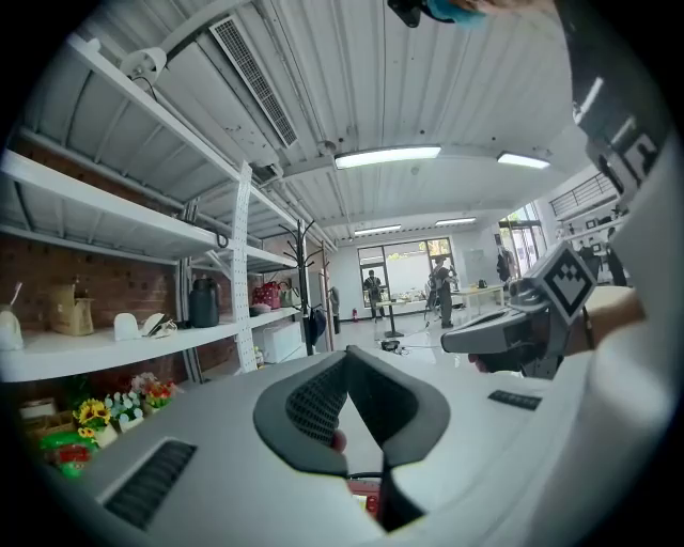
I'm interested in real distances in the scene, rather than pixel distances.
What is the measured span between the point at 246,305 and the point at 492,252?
690.4cm

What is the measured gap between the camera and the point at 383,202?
3.247 metres

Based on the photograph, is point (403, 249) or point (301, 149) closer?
point (301, 149)

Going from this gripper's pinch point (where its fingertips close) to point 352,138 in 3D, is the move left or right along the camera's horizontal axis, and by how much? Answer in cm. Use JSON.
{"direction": "right", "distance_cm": 8.1}

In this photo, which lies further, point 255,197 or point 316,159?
point 316,159

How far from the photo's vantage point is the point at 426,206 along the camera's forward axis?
3.487 meters

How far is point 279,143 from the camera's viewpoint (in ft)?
4.197

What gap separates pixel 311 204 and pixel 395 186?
65.06 inches

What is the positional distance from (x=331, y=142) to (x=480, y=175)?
9.679 feet

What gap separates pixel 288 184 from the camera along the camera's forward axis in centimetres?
227.6

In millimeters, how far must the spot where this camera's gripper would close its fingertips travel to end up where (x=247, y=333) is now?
859

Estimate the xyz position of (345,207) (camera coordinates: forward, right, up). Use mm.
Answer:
(3155, 23, 1341)

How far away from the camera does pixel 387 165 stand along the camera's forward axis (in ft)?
6.968

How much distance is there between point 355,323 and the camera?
15.790 feet

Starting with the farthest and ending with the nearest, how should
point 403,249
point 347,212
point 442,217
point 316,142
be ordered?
1. point 403,249
2. point 442,217
3. point 347,212
4. point 316,142

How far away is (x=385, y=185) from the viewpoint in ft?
8.713

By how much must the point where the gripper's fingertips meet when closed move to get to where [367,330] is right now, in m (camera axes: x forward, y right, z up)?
(3.817, 0.562, -1.409)

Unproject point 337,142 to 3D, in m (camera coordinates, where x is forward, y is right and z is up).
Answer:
(1.628, -0.089, 1.578)

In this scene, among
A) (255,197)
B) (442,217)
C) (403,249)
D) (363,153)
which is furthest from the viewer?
(403,249)

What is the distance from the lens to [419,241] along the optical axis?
499.6 cm

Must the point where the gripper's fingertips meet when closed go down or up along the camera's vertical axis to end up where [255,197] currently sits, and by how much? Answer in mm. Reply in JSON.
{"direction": "up", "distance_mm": 572}

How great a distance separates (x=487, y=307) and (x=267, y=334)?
5.862 meters

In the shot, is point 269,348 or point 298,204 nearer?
point 269,348

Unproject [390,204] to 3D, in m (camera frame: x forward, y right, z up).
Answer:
(3.362, 1.027, 1.535)

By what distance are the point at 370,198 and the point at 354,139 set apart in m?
1.507

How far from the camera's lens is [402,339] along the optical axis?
296.5cm

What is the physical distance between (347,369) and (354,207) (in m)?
3.631
